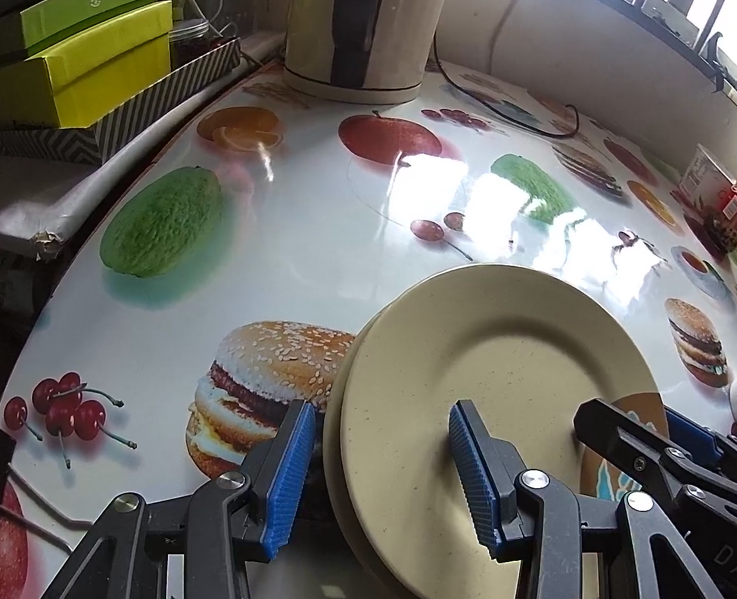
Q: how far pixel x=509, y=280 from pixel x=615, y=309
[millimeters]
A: About 120 millimeters.
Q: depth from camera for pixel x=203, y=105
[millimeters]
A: About 309 millimeters.
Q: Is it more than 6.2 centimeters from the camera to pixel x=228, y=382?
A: Yes.
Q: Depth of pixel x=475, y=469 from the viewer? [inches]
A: About 3 inches.
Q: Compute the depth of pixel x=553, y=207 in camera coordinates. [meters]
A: About 0.26 meters.
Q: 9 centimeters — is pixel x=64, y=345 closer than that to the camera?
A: No.
